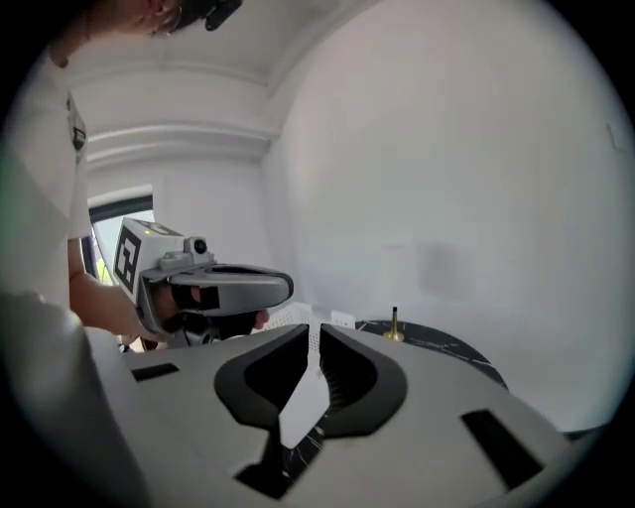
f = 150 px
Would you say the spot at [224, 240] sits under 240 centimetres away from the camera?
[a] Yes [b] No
[a]
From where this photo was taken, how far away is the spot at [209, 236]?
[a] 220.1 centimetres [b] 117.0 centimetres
[b]
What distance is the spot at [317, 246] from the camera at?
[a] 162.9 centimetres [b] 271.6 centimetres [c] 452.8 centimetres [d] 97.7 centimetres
[d]
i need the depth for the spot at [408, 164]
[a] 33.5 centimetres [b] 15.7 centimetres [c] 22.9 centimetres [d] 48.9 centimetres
[d]
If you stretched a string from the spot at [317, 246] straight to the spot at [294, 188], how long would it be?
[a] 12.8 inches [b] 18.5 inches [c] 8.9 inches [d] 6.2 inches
[b]
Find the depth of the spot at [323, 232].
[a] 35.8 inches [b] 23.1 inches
[a]
